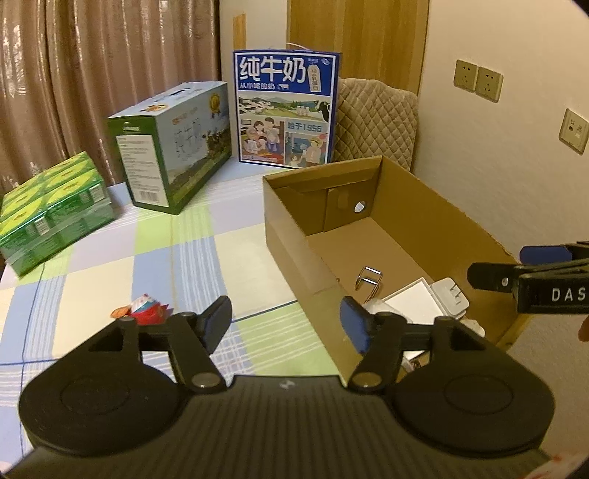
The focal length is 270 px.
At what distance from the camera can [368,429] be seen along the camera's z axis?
0.04 m

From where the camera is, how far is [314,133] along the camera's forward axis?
56.8 centimetres

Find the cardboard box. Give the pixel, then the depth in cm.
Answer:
(291, 236), 30.9 cm

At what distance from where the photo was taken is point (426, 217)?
0.37 m

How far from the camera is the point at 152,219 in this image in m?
0.49

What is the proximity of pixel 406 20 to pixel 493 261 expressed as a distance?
77.2 cm

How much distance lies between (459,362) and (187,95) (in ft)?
1.86

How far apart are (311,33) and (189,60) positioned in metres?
0.89

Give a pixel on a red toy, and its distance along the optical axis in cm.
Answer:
(147, 311), 29.7 cm

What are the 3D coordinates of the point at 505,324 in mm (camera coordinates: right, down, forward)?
(278, 114, 257)

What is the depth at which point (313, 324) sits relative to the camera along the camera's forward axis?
12.99 inches

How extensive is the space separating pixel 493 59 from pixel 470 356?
859 mm

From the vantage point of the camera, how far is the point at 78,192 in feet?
1.31

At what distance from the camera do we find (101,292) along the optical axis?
35.4cm

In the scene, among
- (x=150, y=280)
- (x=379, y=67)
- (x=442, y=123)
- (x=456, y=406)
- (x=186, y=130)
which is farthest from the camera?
(x=442, y=123)

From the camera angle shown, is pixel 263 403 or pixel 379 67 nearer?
pixel 263 403

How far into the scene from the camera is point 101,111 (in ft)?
3.41

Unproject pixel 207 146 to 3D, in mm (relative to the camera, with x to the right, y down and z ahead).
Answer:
(-174, -191, 556)

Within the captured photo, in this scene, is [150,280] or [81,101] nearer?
[150,280]
